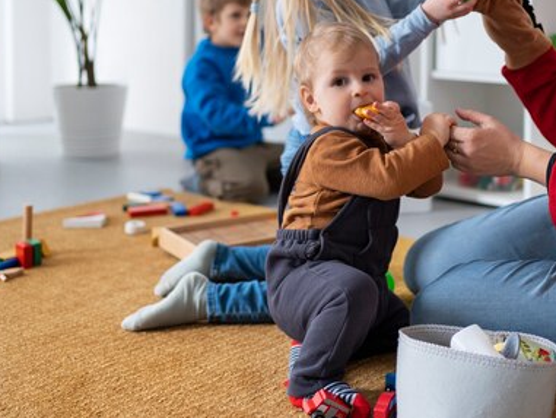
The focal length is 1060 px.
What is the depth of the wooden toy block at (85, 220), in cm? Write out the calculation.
Opposite edges: (62, 224), (108, 220)
Real size ≈ 12.8 cm
Apparent size = √((108 − 62)² + (224 − 220)²) = 46 px
Distance = focal length × real size ÷ apparent size = 1060 × 12.8 ÷ 46 = 295.0 cm
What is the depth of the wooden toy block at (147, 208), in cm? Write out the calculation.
Opposite edges: (126, 212), (169, 208)
Real size ≈ 12.7 cm
Apparent size = √((169 − 126)² + (212 − 208)²) = 43 px
Distance = focal length × real size ÷ apparent size = 1060 × 12.7 ÷ 43 = 313.1 cm
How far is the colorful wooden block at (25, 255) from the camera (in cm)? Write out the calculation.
Opposite edges: (24, 241), (24, 269)
Real size ≈ 6.6 cm
Apparent size = 269 − 241 = 28 px
Distance = focal length × real size ÷ apparent size = 1060 × 6.6 ÷ 28 = 249.9 cm
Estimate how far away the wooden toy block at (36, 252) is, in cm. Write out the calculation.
Opposite edges: (35, 238), (39, 265)
Real size ≈ 6.5 cm
Apparent size = √((39 − 35)² + (265 − 238)²) = 27 px
Distance = focal length × real size ÷ apparent size = 1060 × 6.5 ÷ 27 = 255.2 cm
